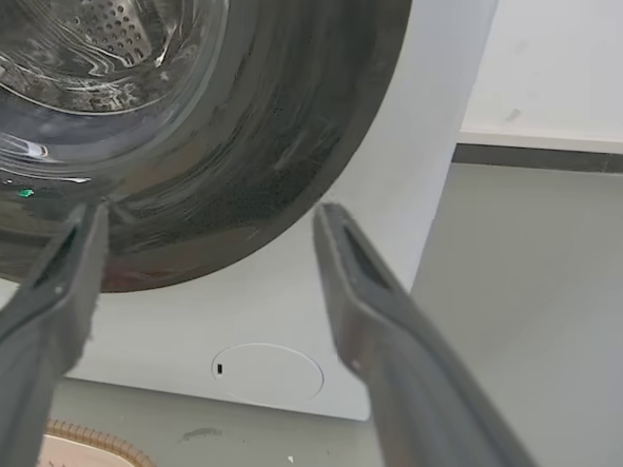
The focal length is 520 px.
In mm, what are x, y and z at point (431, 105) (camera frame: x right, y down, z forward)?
(75, -83, 355)

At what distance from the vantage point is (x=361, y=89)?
0.297 metres

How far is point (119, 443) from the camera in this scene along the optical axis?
408 millimetres

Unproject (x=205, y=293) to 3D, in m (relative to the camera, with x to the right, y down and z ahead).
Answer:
(-0.099, 0.056, 0.480)

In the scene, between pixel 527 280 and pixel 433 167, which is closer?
pixel 433 167

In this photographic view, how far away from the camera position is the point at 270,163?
34.3 cm

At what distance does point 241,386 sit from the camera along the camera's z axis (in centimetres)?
56.9

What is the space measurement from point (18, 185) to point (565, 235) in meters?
0.822

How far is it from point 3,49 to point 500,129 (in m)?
0.878

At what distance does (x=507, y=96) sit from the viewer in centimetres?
98.7

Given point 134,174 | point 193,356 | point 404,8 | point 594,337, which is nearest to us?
point 404,8

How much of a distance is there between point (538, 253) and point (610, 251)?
4.42 inches

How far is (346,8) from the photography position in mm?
275

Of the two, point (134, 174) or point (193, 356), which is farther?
point (193, 356)

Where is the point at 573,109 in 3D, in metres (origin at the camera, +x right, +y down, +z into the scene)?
(0.449, -0.220, 1.003)

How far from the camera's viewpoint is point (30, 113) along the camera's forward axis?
0.397 m

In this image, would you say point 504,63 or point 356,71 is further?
point 504,63

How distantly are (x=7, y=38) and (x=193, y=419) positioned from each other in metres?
0.445

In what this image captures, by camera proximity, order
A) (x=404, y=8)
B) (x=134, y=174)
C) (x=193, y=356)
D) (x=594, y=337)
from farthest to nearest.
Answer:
(x=594, y=337) → (x=193, y=356) → (x=134, y=174) → (x=404, y=8)

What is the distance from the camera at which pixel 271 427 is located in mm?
603

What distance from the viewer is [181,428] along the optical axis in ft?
1.919

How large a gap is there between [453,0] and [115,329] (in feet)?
1.386

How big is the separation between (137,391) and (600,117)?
901 millimetres
